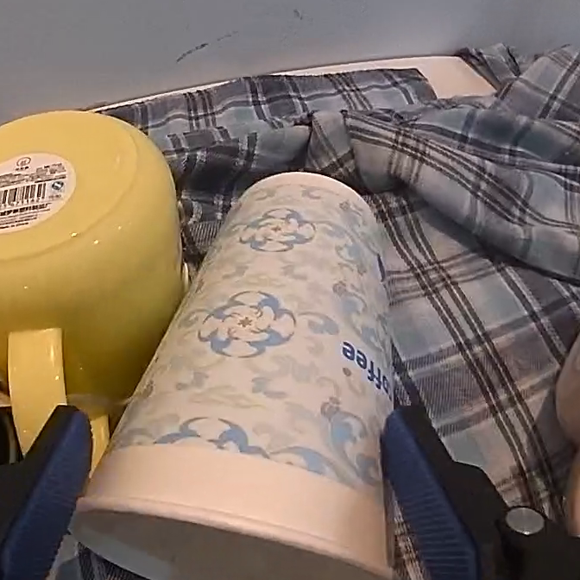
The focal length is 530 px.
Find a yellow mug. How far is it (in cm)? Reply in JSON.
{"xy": [48, 232], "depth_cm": 13.4}
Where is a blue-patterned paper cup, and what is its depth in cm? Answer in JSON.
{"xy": [236, 485], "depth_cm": 9.4}
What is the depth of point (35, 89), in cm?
30.3
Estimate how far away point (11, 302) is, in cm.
12.9
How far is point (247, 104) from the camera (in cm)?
31.6
